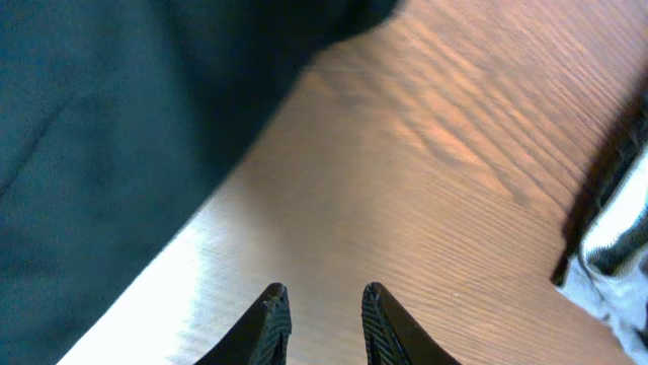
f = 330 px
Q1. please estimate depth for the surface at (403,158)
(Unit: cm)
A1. It's about 21.6 cm away.

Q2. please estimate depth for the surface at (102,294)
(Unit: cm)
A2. It's about 16.3 cm away.

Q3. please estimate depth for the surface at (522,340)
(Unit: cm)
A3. It's about 27.8 cm away.

